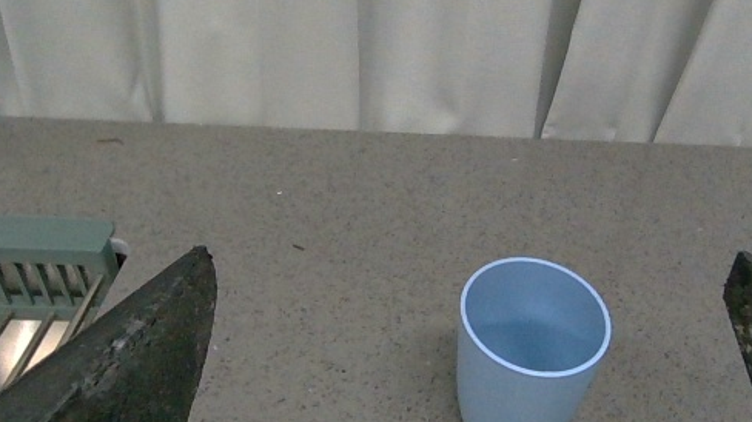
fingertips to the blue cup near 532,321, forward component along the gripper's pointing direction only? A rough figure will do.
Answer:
about 19 centimeters
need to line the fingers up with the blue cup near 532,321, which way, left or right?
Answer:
right
